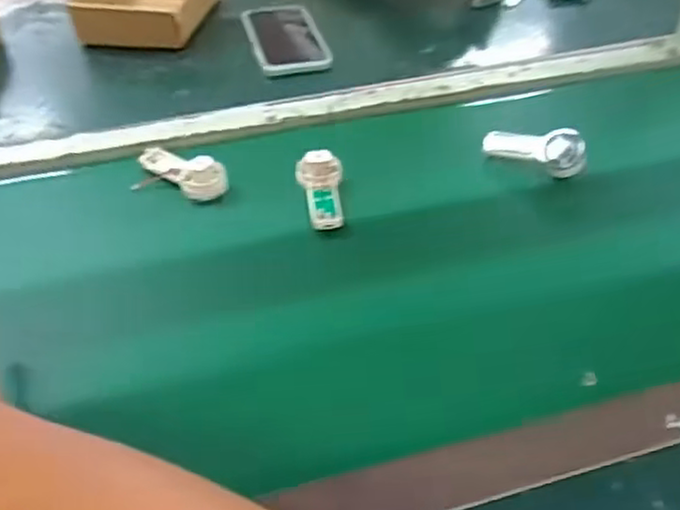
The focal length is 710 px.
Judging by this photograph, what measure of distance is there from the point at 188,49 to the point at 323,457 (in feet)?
1.838

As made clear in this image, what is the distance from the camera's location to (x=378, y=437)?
545 mm

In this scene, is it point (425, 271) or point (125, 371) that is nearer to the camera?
point (125, 371)

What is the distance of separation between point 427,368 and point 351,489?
0.491ft

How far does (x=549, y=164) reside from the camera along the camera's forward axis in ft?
2.130

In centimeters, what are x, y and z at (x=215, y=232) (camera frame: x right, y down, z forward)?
(-10.8, -1.9, 61.9)

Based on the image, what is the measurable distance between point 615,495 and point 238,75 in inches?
23.16

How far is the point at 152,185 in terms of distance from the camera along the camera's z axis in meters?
0.649

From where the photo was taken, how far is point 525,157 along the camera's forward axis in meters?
0.655

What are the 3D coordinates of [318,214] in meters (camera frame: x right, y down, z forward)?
(-0.018, -0.034, 0.596)

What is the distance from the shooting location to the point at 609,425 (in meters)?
0.453

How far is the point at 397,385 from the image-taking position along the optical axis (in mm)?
557

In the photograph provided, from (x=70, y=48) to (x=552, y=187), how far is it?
0.600 m

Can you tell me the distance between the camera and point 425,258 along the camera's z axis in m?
0.597

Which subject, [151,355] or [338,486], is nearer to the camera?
[338,486]

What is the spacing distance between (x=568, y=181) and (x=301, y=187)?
0.808 ft

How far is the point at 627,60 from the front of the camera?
81.0cm

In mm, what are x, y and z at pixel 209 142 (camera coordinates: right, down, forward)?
(-127, -110, 693)

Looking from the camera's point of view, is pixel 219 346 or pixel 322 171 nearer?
pixel 219 346

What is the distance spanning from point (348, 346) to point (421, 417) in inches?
3.14

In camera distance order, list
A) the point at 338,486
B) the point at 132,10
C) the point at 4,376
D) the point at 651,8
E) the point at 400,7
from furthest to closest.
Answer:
the point at 651,8, the point at 400,7, the point at 132,10, the point at 4,376, the point at 338,486

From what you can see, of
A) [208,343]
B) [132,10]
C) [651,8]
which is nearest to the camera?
[208,343]

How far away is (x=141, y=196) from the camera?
642 millimetres
